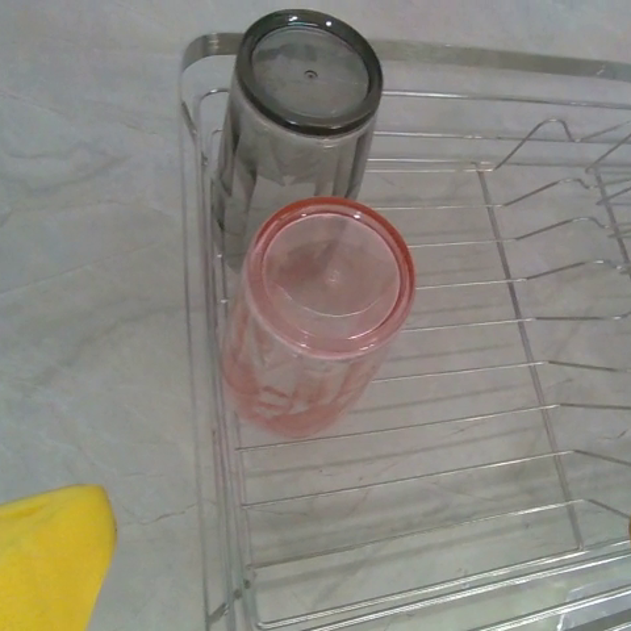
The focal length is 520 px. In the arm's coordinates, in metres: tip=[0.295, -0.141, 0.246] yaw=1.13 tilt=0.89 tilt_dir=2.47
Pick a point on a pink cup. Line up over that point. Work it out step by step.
Pink cup: pixel (316, 317)
Spot straight below the gripper: (264, 531)
Gap right in the picture ≈ -0.001 m
Gap up in the picture ≈ 0.065 m
Picture right, in the arm's axes = (cos(yaw), sin(yaw)) = (cos(1.13), sin(1.13)) = (0.427, 0.904)
Picture up, in the arm's axes = (-sin(yaw), cos(yaw)) = (-0.904, 0.427)
Move = gap right × picture right + gap up × picture up = -0.001 × (0.427, 0.904) + 0.065 × (-0.904, 0.427) = (-0.059, 0.027) m
New position = tip + move = (0.295, -0.141) + (-0.059, 0.027) = (0.236, -0.114) m
Length of the move = √((-0.059)² + 0.027²) = 0.065 m
Lined up before the move (within 0.02 m)? 0.065 ≥ 0.02, so no
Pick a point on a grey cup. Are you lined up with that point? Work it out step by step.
Grey cup: pixel (303, 107)
Spot straight below the gripper: (264, 531)
Gap right in the picture ≈ -0.010 m, after correcting for the viewing angle (in raw pixels, the point is right of the landing spot)
Gap up in the picture ≈ 0.149 m
Picture right, in the arm's axes = (cos(yaw), sin(yaw)) = (cos(1.13), sin(1.13)) = (0.427, 0.904)
Picture up, in the arm's axes = (-sin(yaw), cos(yaw)) = (-0.904, 0.427)
Move = gap right × picture right + gap up × picture up = -0.010 × (0.427, 0.904) + 0.149 × (-0.904, 0.427) = (-0.139, 0.055) m
New position = tip + move = (0.295, -0.141) + (-0.139, 0.055) = (0.156, -0.086) m
Length of the move = √((-0.139)² + 0.055²) = 0.149 m
Lined up (within 0.02 m)? 0.149 ≥ 0.02, so no
